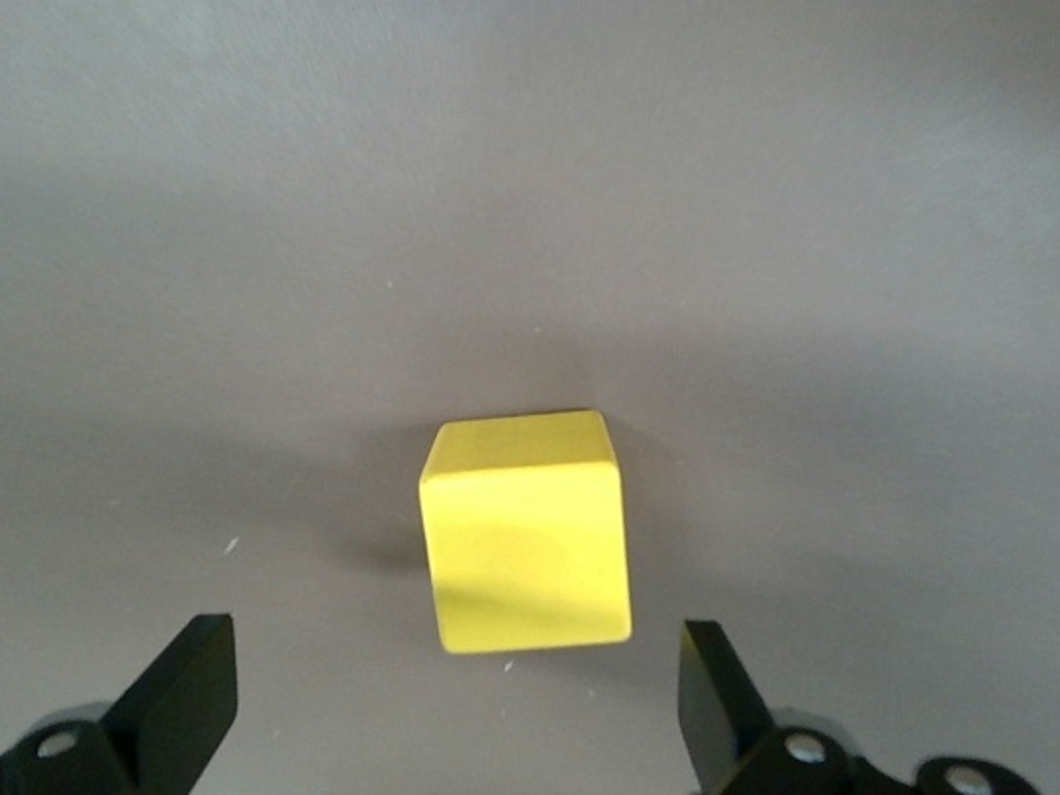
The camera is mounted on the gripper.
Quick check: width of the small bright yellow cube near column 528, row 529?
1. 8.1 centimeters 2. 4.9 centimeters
2
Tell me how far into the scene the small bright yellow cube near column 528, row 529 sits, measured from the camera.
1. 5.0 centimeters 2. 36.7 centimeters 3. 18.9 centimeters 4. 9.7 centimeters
3
